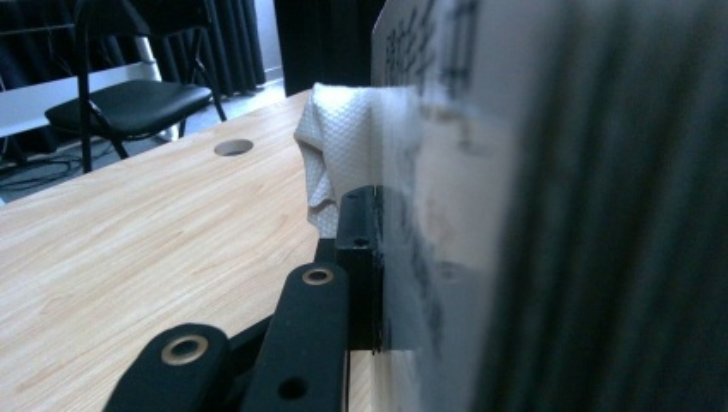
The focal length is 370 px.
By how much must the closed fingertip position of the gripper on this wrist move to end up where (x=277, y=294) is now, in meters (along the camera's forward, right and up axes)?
(0.162, -0.074, -0.057)

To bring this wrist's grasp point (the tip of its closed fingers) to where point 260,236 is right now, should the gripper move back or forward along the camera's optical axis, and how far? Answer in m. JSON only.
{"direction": "forward", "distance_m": 0.218}

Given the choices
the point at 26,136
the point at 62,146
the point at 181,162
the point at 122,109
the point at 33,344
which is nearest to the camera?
the point at 33,344

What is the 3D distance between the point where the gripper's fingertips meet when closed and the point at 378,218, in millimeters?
7

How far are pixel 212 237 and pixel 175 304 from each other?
7.6cm

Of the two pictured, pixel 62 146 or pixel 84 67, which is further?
pixel 62 146

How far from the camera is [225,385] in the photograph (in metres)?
0.063

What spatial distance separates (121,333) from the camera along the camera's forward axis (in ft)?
0.815

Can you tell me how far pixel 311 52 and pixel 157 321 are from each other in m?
1.380

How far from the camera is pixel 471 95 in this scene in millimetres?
48

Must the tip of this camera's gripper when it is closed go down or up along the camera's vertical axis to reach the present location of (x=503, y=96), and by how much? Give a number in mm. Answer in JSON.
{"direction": "up", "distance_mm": 19}

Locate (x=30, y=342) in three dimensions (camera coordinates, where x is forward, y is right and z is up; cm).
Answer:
(24.4, -22.0, -8.9)

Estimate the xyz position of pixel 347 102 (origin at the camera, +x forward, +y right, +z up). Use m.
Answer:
(0.198, -0.009, 0.056)

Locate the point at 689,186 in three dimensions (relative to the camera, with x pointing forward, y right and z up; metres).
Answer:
(0.039, 0.034, 0.002)

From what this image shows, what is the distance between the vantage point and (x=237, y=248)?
1.048ft

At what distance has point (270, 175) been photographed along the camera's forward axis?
0.419 metres

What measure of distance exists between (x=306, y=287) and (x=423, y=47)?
5.3 centimetres

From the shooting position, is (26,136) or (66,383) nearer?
(66,383)

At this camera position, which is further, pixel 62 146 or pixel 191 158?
pixel 62 146

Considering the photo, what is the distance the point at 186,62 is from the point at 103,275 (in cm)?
206.0

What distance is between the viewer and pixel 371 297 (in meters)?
0.099

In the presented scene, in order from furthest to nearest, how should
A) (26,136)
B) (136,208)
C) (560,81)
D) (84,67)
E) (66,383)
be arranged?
(26,136)
(84,67)
(136,208)
(66,383)
(560,81)

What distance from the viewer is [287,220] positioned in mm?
351

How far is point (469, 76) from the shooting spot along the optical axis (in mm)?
48

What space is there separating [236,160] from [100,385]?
0.929 feet

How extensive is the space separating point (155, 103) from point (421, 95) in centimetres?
125.7

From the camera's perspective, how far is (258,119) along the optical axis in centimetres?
56.2
